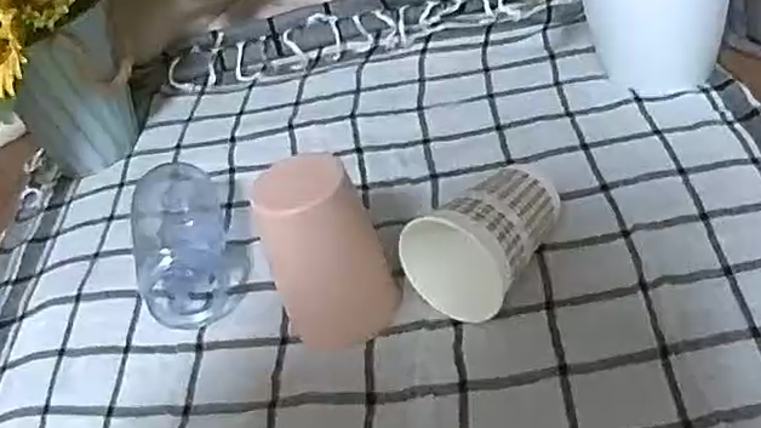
<question>Which direction, right or left, would a robot push the pink cup at (x=325, y=246) to get it to the paper cup at (x=480, y=240)?</question>
<answer>Right</answer>
<question>Is the paper cup at (x=480, y=240) too wide relative to a 30 mm gripper opening? Return a boolean.</question>
<answer>True</answer>
